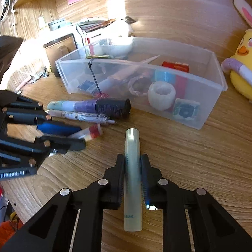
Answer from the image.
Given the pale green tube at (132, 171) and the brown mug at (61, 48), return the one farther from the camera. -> The brown mug
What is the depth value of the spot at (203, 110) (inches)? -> 4.7 inches
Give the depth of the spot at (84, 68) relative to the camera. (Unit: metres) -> 0.161 metres
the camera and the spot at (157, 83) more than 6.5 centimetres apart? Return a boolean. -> True
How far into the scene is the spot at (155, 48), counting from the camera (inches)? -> 9.0 inches
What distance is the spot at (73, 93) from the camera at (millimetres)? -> 234 millimetres
